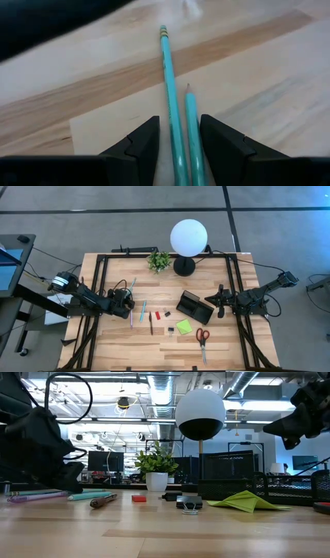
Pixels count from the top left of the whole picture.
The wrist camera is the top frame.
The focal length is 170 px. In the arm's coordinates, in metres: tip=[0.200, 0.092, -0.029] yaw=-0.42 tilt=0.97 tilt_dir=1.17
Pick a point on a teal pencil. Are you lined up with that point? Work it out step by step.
Teal pencil: pixel (171, 98)
Spot straight below the gripper: (181, 123)
Gap right in the picture ~ -0.007 m
Gap up in the picture ~ 0.015 m
Picture right, in the arm's axes = (cos(yaw), sin(yaw)) = (cos(-0.42), sin(-0.42)) = (0.913, -0.408)
Picture up, in the arm's axes = (-sin(yaw), cos(yaw)) = (0.408, 0.913)
Move = gap right * picture right + gap up * picture up = -0.007 * (0.913, -0.408) + 0.015 * (0.408, 0.913) = (0.000, 0.017) m
Target = tip + move = (0.200, 0.092) + (0.000, 0.017) = (0.200, 0.109) m
Length of the move = sqrt(0.000**2 + 0.017**2) = 0.017 m
Lined up (within 0.02 m)? 0.017 < 0.02, so yes
